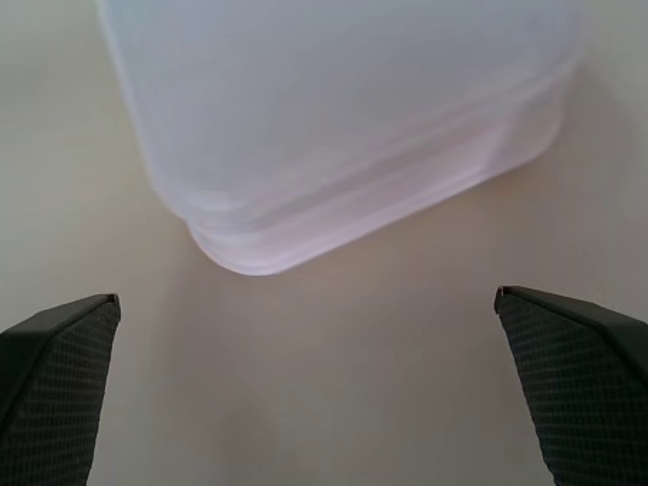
* **pixel <260, 257> depth (from camera):** 11.6 centimetres
* **pixel <165, 279> distance to camera:** 12.4 centimetres
* **pixel <596, 441> depth estimate:** 7.6 centimetres
* **camera-to-pixel <247, 476> distance:** 9.7 centimetres
